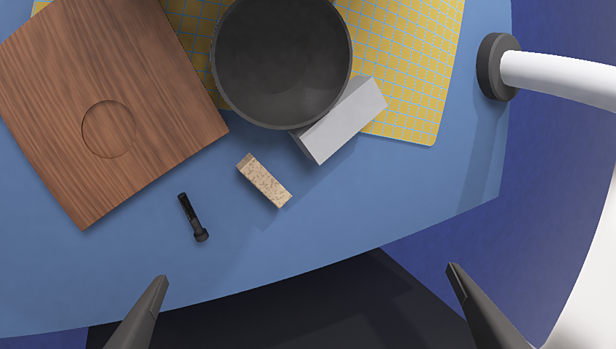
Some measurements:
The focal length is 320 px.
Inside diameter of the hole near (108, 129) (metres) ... 0.043 m
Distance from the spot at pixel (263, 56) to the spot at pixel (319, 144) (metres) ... 0.083 m
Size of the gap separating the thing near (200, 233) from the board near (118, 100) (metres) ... 0.023 m
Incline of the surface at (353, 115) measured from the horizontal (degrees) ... 0°
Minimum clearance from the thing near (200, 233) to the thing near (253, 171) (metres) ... 0.047 m
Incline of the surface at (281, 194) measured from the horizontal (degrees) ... 0°
